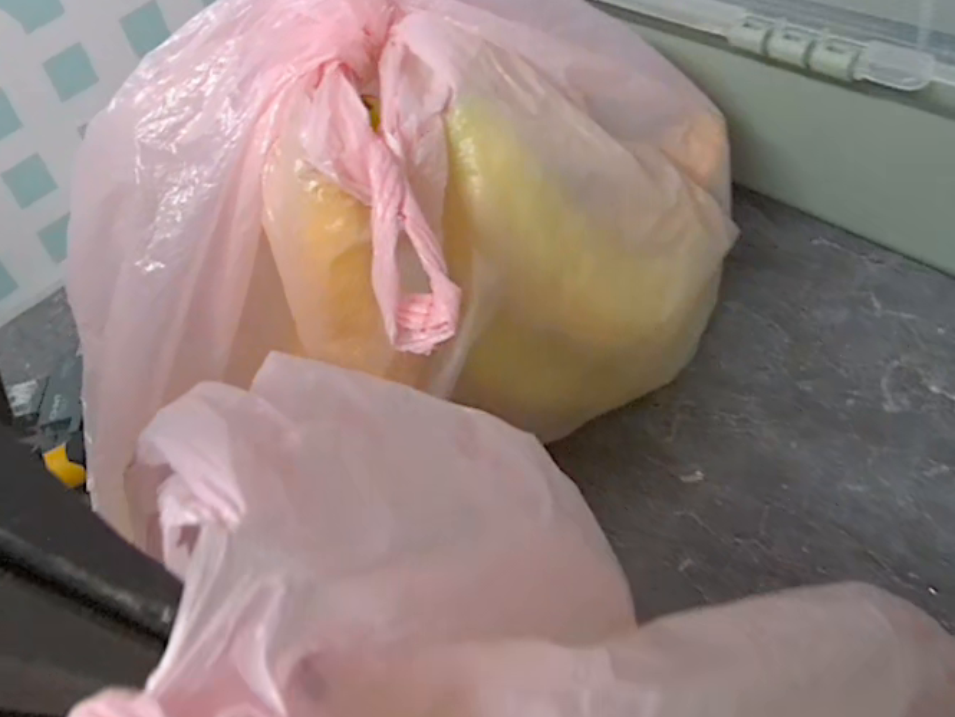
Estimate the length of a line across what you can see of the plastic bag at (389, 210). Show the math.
Actual size: about 29.3 cm
Edge pixels: (69, 293), (723, 124)
Apparent size = sqrt((723 - 69)^2 + (293 - 124)^2) = 675 px
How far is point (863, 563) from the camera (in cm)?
36.0
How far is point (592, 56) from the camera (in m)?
0.398
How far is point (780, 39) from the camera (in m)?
0.403
